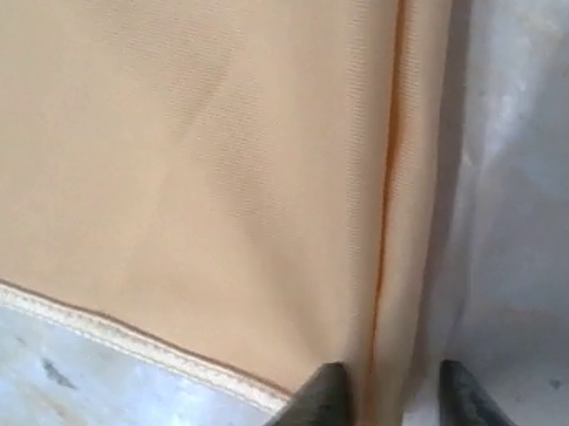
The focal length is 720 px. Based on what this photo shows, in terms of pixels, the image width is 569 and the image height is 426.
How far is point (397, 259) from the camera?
13.7cm

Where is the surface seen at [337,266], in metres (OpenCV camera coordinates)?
(0.011, 0.011, 0.145)

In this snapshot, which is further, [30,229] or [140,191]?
[30,229]

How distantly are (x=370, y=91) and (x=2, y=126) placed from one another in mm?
100

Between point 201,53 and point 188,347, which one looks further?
point 188,347

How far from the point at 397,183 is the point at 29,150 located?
96 millimetres

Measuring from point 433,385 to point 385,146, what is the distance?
0.052 metres

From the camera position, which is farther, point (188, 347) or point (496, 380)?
point (188, 347)

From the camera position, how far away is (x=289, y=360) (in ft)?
0.537

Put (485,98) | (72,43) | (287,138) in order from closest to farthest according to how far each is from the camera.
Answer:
(485,98), (287,138), (72,43)

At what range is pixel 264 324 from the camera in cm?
16.3

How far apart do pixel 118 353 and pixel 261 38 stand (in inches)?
3.88

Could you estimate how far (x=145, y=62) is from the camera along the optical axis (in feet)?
0.510

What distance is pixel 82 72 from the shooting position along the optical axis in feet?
0.545

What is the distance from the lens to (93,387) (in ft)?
0.682

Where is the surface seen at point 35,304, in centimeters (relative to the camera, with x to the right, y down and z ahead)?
(-6.6, 2.5, 20.6)

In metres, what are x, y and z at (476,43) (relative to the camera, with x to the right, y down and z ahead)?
(0.032, -0.028, 0.119)

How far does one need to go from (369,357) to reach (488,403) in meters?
0.041

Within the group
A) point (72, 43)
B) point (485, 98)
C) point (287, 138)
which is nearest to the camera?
point (485, 98)

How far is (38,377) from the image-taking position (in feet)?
0.719

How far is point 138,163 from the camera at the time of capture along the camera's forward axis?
16.7cm

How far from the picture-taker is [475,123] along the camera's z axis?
124mm

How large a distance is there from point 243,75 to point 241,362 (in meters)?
0.068
